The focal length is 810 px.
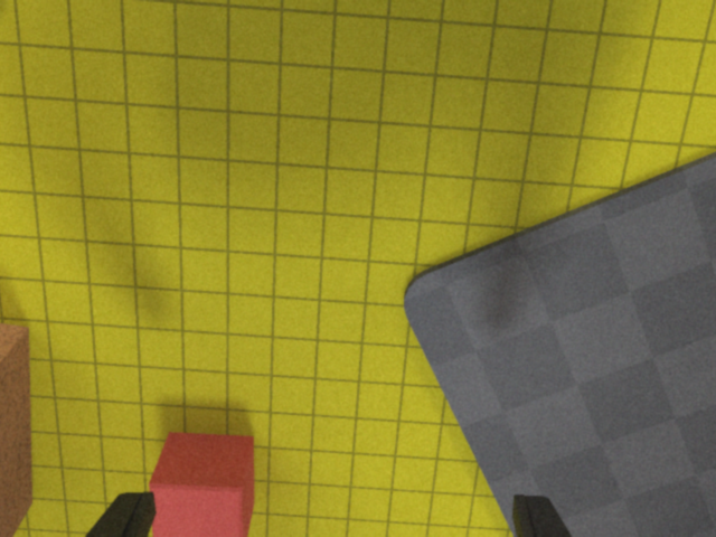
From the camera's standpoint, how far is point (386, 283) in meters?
0.196

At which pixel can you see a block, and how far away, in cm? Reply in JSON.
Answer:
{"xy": [204, 486], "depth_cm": 19.4}

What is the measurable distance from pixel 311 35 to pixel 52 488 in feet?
0.467

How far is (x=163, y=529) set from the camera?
0.199 m

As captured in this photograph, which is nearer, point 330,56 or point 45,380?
point 330,56

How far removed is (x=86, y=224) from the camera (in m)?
0.191

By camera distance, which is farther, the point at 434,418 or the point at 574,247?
the point at 434,418

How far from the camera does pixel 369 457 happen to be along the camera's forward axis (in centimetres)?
21.6

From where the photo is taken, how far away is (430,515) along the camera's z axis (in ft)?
0.735

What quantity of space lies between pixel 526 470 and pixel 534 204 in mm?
74

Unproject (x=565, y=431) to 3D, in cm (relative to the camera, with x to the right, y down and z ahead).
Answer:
(5.4, 4.2, 20.8)

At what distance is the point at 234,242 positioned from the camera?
0.192 m

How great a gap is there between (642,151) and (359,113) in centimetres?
6.4

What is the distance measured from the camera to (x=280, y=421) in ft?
0.697

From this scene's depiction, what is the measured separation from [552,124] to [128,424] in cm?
13.2

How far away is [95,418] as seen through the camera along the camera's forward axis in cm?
21.3

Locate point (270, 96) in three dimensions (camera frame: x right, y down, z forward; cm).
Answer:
(-1.9, -3.8, 17.8)

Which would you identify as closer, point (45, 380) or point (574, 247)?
point (574, 247)
